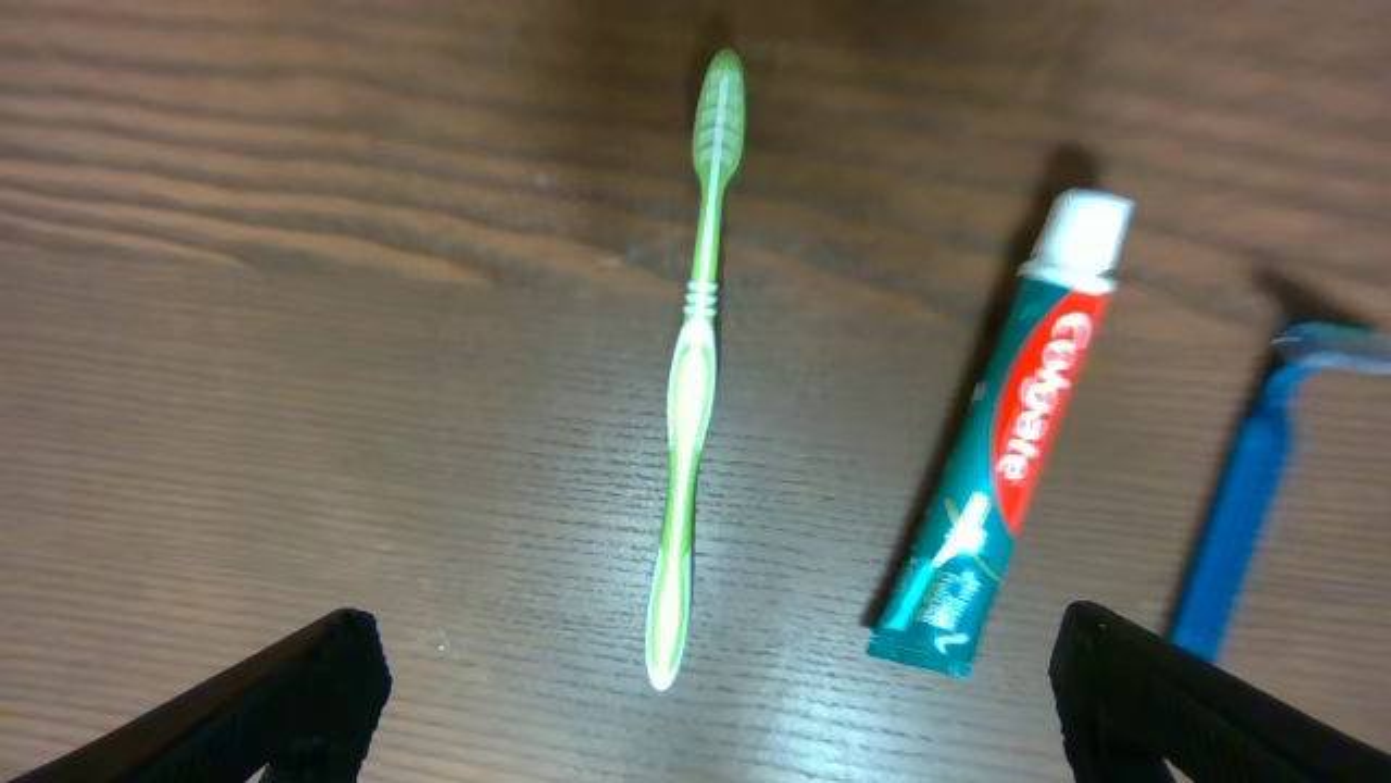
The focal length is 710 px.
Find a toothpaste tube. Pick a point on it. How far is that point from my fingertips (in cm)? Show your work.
Where the fingertips would meet: pixel (694, 643), depth ~ 9.5 cm
Toothpaste tube: pixel (929, 627), depth ~ 20.8 cm
Forward = object depth - fingertip depth = 20.8 - 9.5 = 11.3 cm
Right of the fingertips ~ 6.8 cm
Down from the fingertips ~ 3.5 cm
Straight-line distance = sqrt(forward**2 + right**2 + down**2) = sqrt(11.3**2 + 6.8**2 + 3.5**2) = 13.6 cm
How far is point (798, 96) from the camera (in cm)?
19.0
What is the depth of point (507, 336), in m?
0.210
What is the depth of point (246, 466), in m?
0.226
